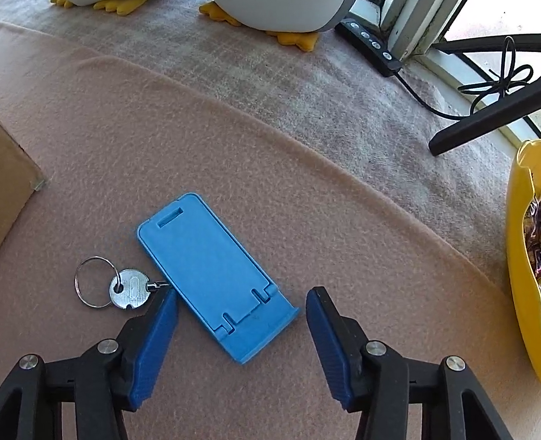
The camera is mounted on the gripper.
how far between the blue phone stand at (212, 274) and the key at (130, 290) approx. 3.9 cm
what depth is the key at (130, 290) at approx. 11.3 cm
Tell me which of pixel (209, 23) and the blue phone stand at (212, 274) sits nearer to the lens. the blue phone stand at (212, 274)
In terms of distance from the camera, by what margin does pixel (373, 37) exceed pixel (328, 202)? approx. 5.5 cm
